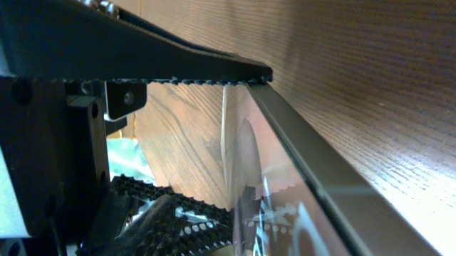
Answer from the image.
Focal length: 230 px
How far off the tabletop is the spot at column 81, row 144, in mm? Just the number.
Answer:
153
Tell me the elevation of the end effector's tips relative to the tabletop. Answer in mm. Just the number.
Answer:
104
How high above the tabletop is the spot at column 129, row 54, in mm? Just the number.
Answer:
143
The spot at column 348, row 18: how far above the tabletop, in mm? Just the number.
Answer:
0
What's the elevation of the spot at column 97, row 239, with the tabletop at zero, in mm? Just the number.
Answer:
149
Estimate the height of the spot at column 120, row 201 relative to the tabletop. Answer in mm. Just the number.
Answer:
137
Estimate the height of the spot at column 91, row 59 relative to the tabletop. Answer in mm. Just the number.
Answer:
150
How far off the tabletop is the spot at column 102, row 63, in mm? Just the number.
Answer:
148
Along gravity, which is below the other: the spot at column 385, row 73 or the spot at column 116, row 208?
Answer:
spot at column 385, row 73
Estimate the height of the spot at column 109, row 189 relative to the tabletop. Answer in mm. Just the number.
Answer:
141
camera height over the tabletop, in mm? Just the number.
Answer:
153
